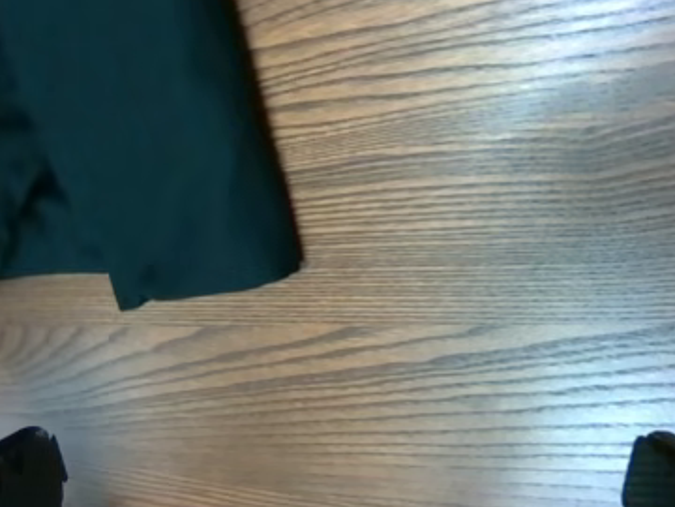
The Euclidean distance from the gripper fingertips to the smeared black cloth garment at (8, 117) is 39 centimetres.
